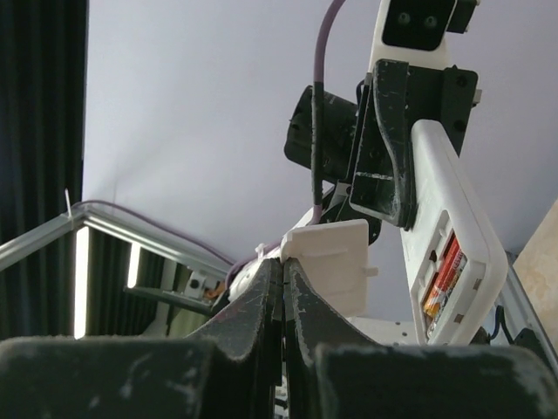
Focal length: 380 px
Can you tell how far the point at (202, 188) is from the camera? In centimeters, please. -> Approximately 84.3 cm.
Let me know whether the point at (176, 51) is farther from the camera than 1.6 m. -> No.
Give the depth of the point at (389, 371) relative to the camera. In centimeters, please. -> Approximately 3.1 cm.
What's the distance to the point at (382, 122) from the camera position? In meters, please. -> Approximately 0.226 m.
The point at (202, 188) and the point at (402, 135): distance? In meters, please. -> Approximately 0.669 m.
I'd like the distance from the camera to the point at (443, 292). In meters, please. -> Approximately 0.138 m.
